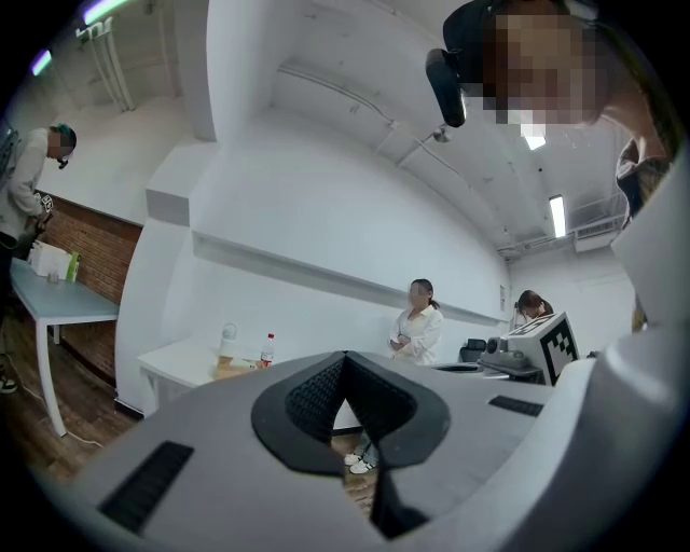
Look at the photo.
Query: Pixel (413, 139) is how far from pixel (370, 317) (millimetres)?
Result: 1903 mm
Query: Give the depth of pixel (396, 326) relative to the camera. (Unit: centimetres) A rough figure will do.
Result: 122 cm
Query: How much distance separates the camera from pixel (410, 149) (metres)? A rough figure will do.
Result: 1.52 m
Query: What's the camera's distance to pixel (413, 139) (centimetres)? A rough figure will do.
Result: 138 cm
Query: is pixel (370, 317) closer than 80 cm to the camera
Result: nope
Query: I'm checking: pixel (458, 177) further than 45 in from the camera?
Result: yep
